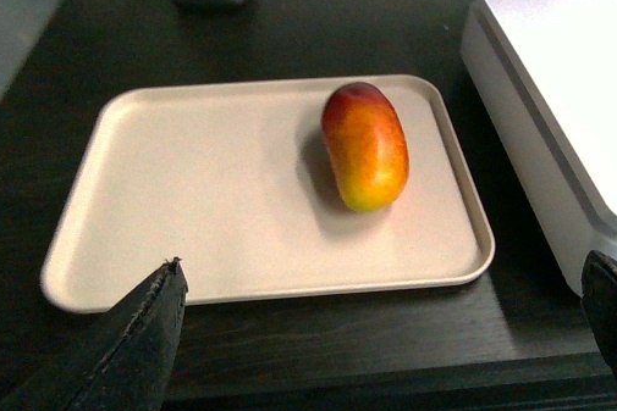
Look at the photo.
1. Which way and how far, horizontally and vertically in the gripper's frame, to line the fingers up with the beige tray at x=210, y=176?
left: 11.0 cm; down: 13.9 cm
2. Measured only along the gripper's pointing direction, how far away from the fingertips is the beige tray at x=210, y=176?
approximately 25.9 cm
